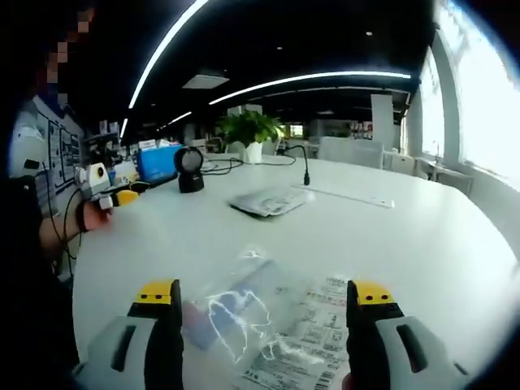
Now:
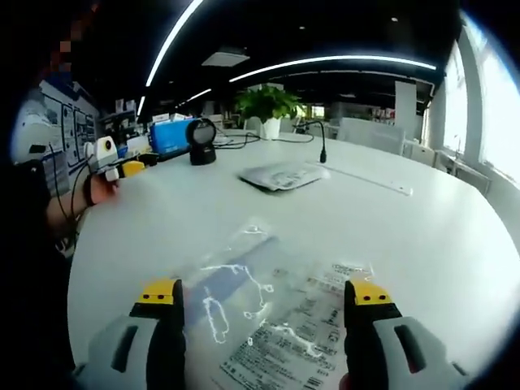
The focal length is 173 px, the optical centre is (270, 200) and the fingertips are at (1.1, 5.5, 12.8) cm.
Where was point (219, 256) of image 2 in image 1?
[220, 284]
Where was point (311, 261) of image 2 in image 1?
[307, 278]
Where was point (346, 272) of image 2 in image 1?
[339, 284]
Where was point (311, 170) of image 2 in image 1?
[298, 194]
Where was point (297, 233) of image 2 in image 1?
[291, 255]
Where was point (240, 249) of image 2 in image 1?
[242, 274]
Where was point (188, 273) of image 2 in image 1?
[195, 301]
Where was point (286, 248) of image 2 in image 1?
[283, 269]
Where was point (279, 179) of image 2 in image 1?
[268, 205]
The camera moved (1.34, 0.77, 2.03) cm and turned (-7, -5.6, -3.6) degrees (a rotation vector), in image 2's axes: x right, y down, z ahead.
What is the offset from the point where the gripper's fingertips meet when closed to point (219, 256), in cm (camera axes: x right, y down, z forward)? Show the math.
Match in image 1: (220, 284)
Lens distortion: too large to triangulate
Depth by eye ~ 16.6 cm
Right of the camera ~ -5.2 cm
Down from the camera ~ 5.7 cm
Offset = (right, down, depth) - fingertips = (-5.2, 5.7, 16.6) - (1.1, 5.5, 12.8) = (-6.3, 0.2, 3.8) cm
Is that point where the fingertips would close? no
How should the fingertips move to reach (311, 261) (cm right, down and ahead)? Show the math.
Match in image 1: (307, 278)
Lens distortion: small
Corrected for the turn = (307, 278) rotated by (7, 5.6, 3.6) degrees = (319, 258)
Parallax in x = 319 - 311 = 8 px, too small to triangulate
Depth by eye ~ 16.0 cm
Right of the camera ~ 4.1 cm
Down from the camera ~ 6.0 cm
Offset = (right, down, depth) - fingertips = (4.1, 6.0, 16.0) - (1.1, 5.5, 12.8) = (3.0, 0.5, 3.2) cm
Is that point where the fingertips would close? no
